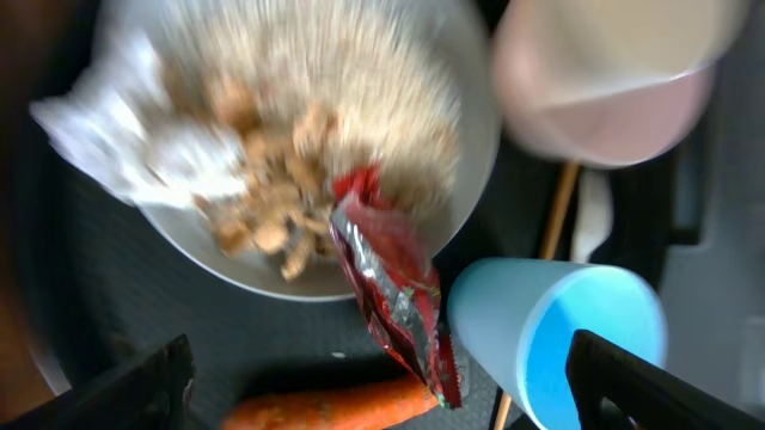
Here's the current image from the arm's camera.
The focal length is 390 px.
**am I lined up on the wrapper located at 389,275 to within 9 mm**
no

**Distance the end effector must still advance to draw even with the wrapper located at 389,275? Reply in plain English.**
About 62 mm, forward only.

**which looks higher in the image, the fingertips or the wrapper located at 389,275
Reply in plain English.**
The wrapper located at 389,275 is higher in the image.

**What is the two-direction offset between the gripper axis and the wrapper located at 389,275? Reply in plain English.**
You'd move 3 mm right and 20 mm down.

